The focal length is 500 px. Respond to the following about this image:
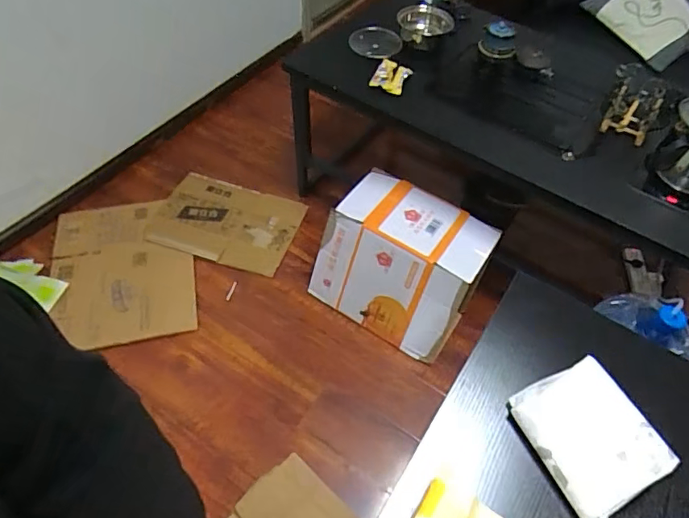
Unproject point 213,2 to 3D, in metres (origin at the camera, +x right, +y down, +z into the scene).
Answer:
(-0.275, -0.546, 1.044)

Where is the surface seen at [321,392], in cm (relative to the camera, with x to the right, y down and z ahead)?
(-5.6, 33.9, 130.5)

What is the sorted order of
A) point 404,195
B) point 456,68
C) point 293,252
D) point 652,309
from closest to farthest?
1. point 652,309
2. point 456,68
3. point 404,195
4. point 293,252

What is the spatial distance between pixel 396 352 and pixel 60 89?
3.862 ft

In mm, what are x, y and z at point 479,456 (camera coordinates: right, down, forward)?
(155, 222, 566)

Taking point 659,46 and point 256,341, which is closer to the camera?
point 256,341

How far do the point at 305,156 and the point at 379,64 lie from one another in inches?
17.58

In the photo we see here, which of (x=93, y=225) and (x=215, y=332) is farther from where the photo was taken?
(x=93, y=225)

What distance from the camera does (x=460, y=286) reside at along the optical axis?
4.024 feet

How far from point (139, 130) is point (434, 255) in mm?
933

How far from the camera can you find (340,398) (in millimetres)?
1302

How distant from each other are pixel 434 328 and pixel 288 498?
1.706ft

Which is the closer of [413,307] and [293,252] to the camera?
[413,307]

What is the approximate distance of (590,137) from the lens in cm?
118.8

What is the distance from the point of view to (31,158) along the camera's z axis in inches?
62.98

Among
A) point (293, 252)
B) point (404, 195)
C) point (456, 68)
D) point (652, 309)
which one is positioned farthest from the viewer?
point (293, 252)

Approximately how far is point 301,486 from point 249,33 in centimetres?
110.3

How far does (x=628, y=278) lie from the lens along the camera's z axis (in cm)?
153.7

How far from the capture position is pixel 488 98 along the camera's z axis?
123.9 cm

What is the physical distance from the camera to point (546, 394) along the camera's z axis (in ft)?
1.883

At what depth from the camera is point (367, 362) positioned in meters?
1.343

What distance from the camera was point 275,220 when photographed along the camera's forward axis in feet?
5.232

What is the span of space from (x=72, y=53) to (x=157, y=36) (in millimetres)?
284
